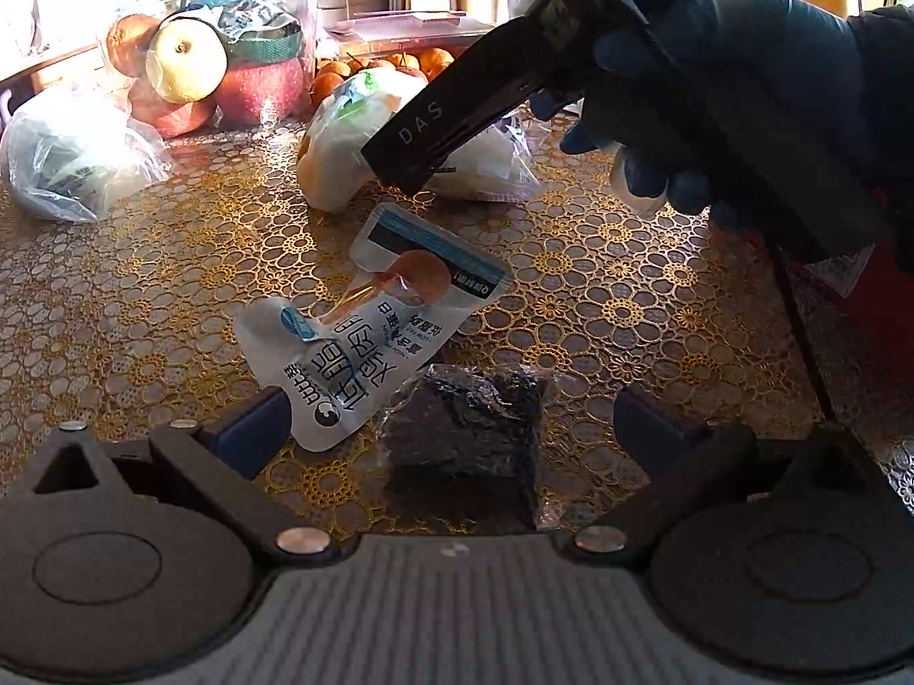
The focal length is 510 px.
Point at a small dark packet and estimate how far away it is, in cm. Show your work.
Pixel: (460, 434)
Edge pixels: (379, 435), (538, 454)
Apparent span = sqrt((538 - 379)^2 + (454 - 435)^2) = 160 px
Real span: about 5.1 cm
Distance = focal length * real span / apparent span = 510 * 5.1 / 160 = 16.3 cm
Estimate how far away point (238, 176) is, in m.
0.334
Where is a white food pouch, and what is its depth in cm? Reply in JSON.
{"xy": [419, 281], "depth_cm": 22.2}
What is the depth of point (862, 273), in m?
0.207
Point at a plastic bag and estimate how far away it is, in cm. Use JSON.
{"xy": [72, 152], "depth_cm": 27.0}
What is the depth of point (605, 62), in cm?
13.5
